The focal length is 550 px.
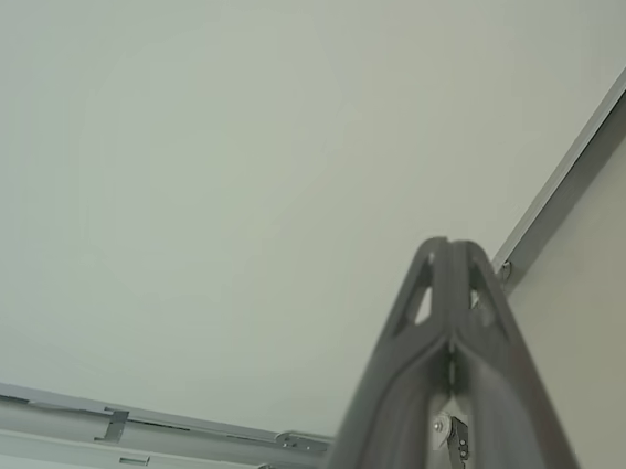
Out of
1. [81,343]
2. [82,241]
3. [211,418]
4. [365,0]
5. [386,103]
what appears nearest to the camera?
[365,0]

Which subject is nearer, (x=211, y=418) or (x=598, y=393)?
(x=598, y=393)

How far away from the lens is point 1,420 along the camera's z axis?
81.9 centimetres

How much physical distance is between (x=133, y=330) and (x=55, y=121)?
0.31 metres

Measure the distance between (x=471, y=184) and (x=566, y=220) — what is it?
0.18 m

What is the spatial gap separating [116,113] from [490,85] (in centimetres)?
42.7

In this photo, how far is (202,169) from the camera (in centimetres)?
68.5

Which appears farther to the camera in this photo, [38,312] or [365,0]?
[38,312]

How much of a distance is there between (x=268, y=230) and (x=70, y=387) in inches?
15.37

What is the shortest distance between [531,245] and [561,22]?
0.36 m

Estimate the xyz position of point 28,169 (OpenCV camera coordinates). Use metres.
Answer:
(-0.312, -0.074, 0.675)

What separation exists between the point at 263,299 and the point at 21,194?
314 millimetres

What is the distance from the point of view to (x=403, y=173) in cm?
69.3

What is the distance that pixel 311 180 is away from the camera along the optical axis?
69.7cm

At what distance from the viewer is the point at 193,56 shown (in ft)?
2.00

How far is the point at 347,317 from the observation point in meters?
0.82

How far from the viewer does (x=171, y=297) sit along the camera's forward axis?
791 millimetres

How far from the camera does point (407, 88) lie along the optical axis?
630mm

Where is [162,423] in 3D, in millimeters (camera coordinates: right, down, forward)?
(-227, 293, 920)

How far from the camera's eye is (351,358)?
0.87 m

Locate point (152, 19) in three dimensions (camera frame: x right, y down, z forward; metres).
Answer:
(-0.161, -0.221, 0.588)

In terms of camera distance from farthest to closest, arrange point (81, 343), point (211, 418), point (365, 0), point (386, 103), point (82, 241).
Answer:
1. point (211, 418)
2. point (81, 343)
3. point (82, 241)
4. point (386, 103)
5. point (365, 0)
